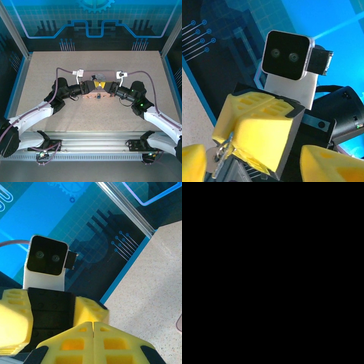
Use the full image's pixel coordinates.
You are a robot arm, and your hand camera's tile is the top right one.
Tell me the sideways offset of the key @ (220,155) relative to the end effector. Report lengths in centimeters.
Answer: 1.9 cm to the left
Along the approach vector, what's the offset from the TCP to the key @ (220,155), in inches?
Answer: around 0.4 in
